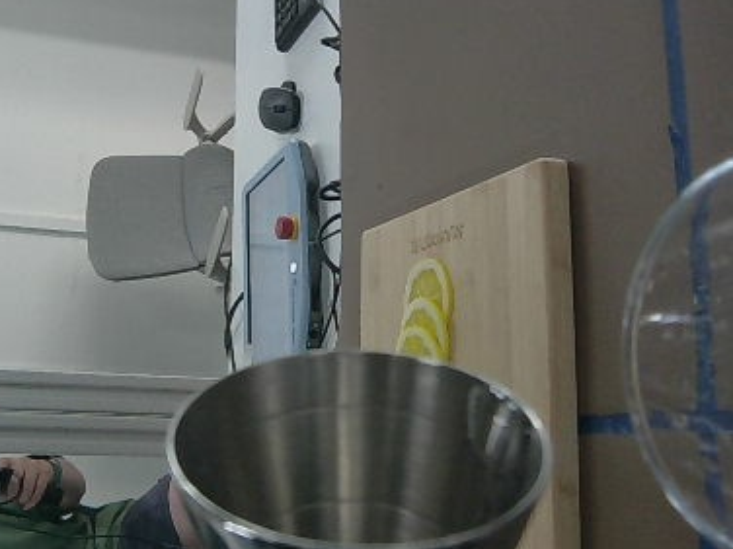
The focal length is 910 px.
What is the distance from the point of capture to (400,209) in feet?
2.292

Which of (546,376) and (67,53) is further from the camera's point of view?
(67,53)

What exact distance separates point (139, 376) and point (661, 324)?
1.842 ft

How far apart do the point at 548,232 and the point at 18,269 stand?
7.571 ft

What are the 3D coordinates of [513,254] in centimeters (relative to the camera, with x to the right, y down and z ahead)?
(8.3, -1.2, 52.7)

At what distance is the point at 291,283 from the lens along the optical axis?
1125mm

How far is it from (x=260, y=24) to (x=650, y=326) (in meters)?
1.337

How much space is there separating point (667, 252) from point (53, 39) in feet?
9.158

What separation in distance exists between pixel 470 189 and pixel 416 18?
0.190 m

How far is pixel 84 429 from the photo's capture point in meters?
0.660

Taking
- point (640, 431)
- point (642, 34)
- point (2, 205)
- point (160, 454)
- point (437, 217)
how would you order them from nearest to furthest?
1. point (640, 431)
2. point (642, 34)
3. point (437, 217)
4. point (160, 454)
5. point (2, 205)

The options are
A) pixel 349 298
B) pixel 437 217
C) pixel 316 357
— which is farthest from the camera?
pixel 349 298

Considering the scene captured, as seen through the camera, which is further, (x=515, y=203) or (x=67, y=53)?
(x=67, y=53)

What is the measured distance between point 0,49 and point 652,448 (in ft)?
9.122

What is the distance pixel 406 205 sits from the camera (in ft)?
2.271

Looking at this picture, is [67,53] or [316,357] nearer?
[316,357]

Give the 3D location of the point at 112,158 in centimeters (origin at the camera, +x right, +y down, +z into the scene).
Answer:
(-68.9, -31.5, 240.3)

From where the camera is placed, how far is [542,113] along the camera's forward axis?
0.539 metres

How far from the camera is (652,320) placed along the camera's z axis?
0.172m

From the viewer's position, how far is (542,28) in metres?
0.544

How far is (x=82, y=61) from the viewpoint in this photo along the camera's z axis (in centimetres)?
270.2

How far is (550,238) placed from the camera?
19.79 inches

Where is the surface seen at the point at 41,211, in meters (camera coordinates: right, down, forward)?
(-0.949, -0.185, 2.580)
